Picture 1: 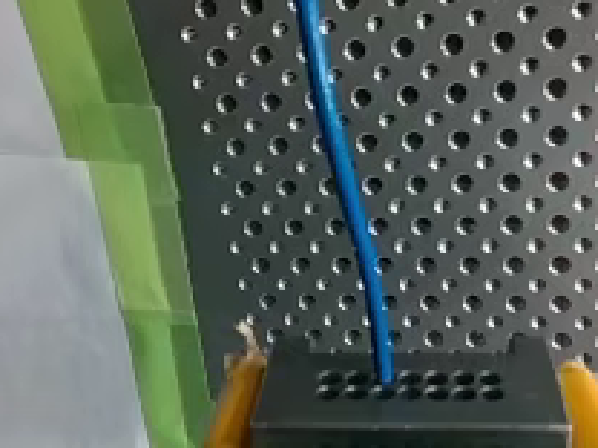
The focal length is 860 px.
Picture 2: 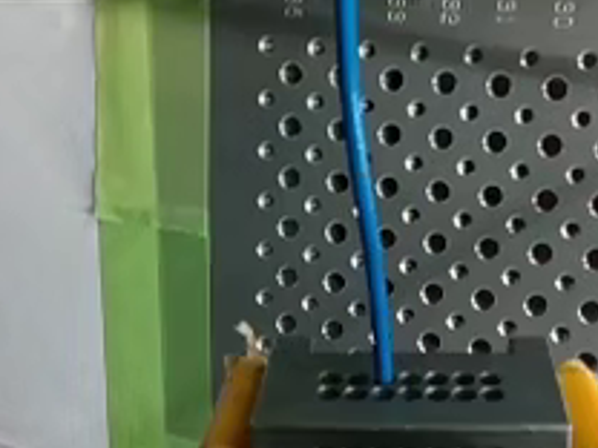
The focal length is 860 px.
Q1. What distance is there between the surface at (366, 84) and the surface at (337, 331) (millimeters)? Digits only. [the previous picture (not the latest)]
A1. 126

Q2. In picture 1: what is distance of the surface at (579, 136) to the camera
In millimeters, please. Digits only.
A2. 343

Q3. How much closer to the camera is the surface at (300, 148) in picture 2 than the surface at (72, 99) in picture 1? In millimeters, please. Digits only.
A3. 65

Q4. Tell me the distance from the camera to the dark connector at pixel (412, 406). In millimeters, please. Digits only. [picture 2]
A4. 111

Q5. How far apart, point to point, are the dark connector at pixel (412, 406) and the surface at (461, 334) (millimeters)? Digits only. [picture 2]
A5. 222

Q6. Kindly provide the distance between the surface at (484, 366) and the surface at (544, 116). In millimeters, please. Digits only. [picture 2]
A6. 203

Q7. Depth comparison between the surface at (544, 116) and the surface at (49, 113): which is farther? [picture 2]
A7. surface at (49, 113)

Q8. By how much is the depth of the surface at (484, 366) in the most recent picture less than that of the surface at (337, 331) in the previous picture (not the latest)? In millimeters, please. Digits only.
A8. 303

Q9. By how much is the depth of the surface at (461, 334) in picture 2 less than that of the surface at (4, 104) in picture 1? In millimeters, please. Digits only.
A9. 89

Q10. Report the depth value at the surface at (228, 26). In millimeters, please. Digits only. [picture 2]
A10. 341

